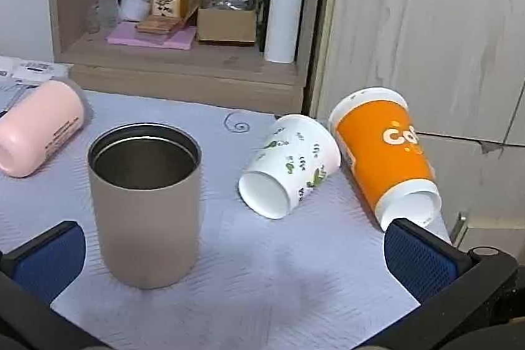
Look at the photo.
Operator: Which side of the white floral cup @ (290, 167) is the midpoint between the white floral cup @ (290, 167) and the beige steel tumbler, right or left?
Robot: left
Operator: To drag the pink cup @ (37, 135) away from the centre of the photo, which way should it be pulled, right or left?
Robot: left
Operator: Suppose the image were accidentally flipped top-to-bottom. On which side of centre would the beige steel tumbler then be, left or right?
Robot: left
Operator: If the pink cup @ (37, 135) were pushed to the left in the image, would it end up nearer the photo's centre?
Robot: no
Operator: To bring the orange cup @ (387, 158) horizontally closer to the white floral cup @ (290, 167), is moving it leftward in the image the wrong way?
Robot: no
